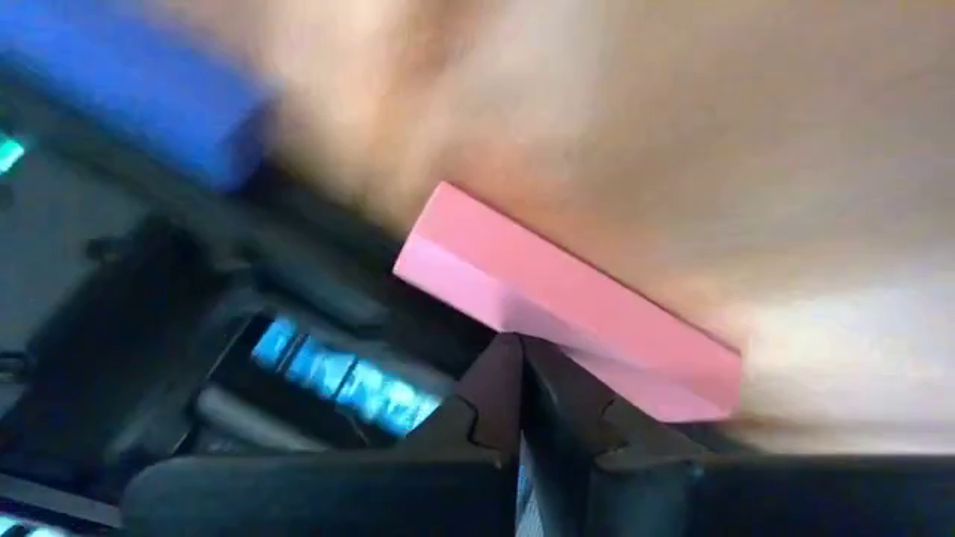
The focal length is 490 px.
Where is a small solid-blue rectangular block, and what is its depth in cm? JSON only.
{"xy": [160, 91], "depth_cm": 9.5}
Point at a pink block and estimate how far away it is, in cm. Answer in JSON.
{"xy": [475, 260], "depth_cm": 9.4}
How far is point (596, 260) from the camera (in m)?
0.10
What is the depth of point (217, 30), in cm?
9.2
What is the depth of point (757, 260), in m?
0.08
